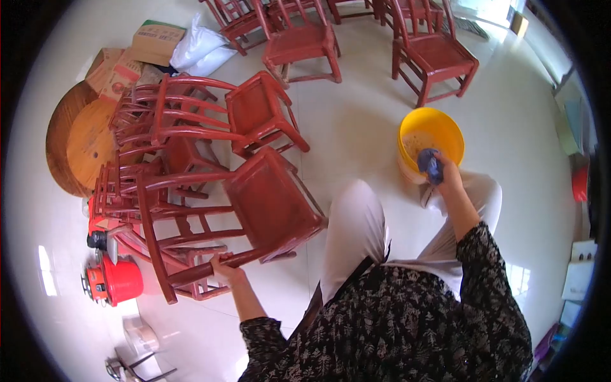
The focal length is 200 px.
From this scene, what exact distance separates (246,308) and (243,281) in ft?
0.24

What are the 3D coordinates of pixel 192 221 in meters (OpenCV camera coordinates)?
(-0.342, 0.088, 0.526)

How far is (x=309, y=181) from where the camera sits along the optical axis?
37.50 inches

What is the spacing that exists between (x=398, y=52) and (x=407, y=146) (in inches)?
18.68

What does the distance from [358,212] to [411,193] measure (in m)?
0.49

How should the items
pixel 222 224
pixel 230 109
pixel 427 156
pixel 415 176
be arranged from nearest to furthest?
pixel 427 156, pixel 415 176, pixel 230 109, pixel 222 224

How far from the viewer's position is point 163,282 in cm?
33.9

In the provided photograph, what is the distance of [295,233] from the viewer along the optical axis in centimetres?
61.2

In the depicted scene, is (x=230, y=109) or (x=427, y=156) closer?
(x=427, y=156)

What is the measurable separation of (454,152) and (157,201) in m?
1.61

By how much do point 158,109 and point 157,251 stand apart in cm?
51.8

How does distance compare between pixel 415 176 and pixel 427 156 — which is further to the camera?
pixel 415 176

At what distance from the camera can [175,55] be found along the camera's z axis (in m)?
1.16

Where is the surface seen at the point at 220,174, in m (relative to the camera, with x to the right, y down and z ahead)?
(-0.342, -0.074, 0.757)

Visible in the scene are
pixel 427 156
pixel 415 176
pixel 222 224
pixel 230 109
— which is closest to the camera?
pixel 427 156

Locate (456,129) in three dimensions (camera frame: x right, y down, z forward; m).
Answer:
(0.570, -0.236, 0.539)

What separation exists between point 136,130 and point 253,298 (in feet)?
6.61

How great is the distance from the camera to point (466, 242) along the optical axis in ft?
0.95

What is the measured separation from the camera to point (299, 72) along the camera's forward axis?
1087mm

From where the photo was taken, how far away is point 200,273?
0.41m

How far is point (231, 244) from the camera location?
1.12 meters

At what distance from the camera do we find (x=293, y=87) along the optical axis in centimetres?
114.1
